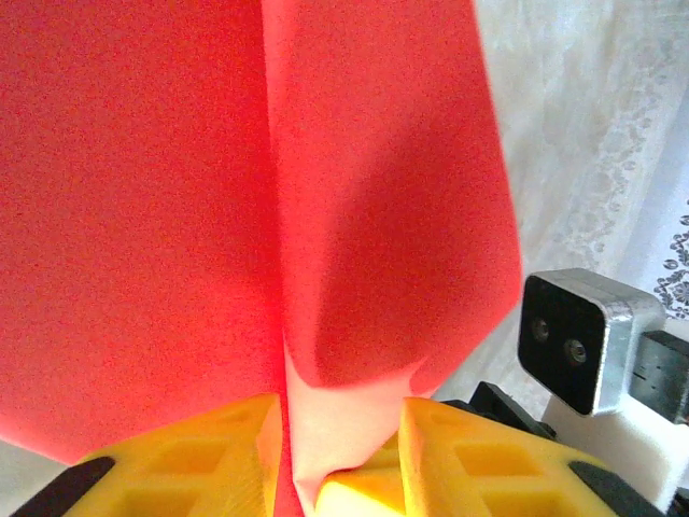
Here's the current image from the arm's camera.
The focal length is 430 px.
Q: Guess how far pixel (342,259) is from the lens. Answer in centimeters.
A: Around 11.2 cm
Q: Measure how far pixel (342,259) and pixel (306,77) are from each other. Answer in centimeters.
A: Around 4.5 cm
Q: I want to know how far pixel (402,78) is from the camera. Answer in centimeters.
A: Around 11.1 cm
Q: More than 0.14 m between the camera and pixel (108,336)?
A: No
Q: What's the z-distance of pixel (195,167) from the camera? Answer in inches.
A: Around 3.4 in
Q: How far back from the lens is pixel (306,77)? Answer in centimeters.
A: Around 9.8 cm
